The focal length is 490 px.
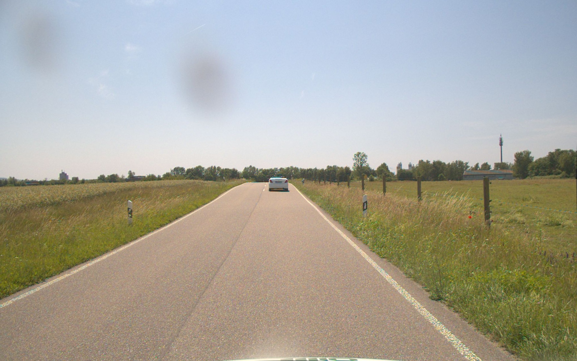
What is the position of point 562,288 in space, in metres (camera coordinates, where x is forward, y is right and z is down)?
(6.13, 3.40, 1.33)

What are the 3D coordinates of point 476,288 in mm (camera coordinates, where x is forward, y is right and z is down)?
(5997, 2264, 1303)

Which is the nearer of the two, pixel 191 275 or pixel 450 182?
pixel 191 275

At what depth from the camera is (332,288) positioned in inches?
262

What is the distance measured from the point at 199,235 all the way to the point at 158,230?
267 cm

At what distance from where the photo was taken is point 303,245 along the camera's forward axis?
35.1 feet

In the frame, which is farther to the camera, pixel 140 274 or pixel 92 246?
pixel 92 246

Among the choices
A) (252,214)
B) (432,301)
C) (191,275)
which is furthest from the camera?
(252,214)

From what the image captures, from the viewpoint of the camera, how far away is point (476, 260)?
306 inches

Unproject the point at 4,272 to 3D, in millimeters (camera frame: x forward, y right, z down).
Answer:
(7484, -4451, 1386)

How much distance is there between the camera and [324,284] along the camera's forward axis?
272 inches

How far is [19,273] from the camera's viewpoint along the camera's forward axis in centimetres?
757

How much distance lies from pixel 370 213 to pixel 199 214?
8.45 meters

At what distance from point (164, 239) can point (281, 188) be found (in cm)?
2890

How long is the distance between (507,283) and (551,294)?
0.52 meters

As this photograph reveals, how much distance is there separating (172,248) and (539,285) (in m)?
7.48

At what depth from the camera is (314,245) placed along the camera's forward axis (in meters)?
10.6

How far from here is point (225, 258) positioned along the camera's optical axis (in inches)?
356

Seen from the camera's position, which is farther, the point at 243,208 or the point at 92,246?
the point at 243,208

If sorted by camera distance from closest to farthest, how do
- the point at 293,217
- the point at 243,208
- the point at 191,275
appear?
the point at 191,275
the point at 293,217
the point at 243,208

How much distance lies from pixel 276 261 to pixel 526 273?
416 centimetres

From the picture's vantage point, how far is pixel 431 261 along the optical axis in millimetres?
7155

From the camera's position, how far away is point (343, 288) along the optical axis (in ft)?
22.0
